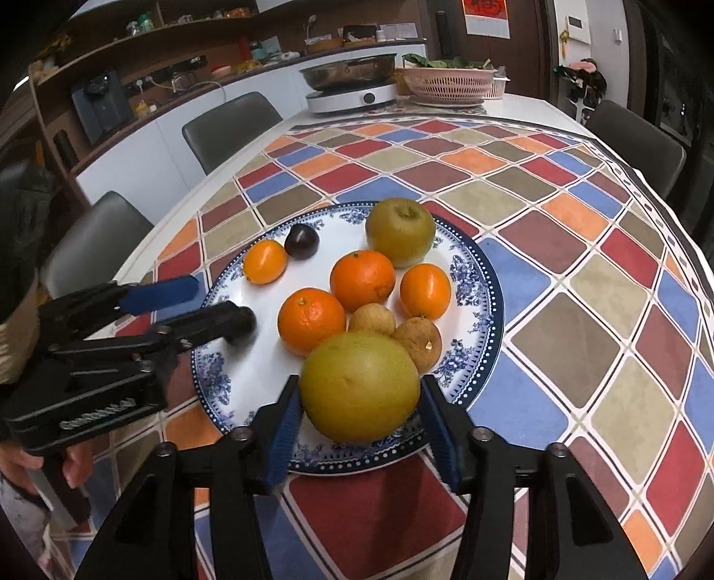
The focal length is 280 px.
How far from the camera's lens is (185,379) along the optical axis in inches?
6.81

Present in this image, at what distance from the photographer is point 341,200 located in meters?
0.275

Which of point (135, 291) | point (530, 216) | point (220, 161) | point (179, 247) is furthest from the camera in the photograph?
point (220, 161)

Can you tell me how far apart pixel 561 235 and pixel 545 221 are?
2.2cm

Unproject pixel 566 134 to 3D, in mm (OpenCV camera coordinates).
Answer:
(430, -364, 369)

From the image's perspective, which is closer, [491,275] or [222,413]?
[222,413]

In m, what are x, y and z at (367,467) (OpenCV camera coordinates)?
(0.003, 0.072, 0.110)

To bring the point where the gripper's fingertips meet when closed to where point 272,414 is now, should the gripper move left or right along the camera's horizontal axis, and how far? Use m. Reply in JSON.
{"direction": "left", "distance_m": 0.031}

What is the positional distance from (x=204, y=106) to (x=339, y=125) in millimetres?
866

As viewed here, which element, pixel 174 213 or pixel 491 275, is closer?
pixel 491 275

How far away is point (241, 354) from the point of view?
17.2cm

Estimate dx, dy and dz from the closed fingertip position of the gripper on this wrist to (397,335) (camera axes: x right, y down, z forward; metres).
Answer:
(0.017, -0.022, 0.011)

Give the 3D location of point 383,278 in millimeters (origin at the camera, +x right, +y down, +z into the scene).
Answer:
(13, -17, 160)

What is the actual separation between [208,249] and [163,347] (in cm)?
21.9

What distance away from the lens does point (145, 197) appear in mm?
700

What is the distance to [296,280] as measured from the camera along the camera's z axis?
20.8 centimetres

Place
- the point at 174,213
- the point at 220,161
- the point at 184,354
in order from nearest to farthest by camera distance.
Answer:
the point at 184,354 < the point at 174,213 < the point at 220,161

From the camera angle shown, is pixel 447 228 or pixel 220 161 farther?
pixel 220 161

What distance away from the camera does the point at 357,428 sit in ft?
0.308

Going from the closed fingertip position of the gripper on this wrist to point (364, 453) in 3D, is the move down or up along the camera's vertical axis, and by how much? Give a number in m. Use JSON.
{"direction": "down", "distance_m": 0.031}

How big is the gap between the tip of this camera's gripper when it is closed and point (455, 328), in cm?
6.3

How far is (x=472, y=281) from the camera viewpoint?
166mm

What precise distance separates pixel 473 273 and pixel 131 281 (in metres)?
0.412

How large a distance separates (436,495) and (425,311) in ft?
0.323

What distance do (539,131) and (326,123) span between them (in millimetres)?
462

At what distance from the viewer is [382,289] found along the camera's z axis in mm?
160

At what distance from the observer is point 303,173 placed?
34.8 cm
